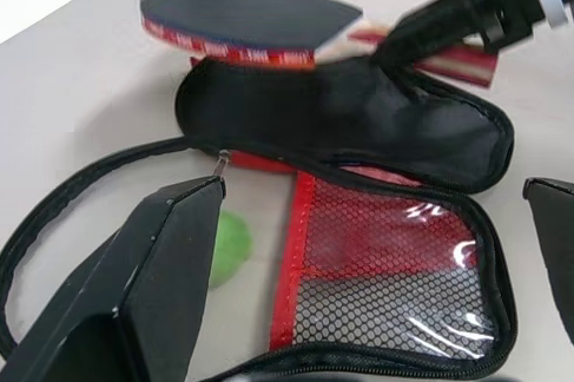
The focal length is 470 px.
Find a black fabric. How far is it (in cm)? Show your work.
Location: (342, 112)
Endpoints: (186, 78), (512, 144)
Size in pixels = √((512 − 186)² + (144 − 78)²) = 333 px
Real size ≈ 26.5 cm
Depth = focal length × real size ÷ size in pixels = 470 × 26.5 ÷ 333 = 37.4 cm
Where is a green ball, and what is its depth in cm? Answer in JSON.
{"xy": [232, 238], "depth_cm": 26.9}
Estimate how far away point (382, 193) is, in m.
0.288
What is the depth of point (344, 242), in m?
0.265
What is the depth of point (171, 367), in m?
0.071
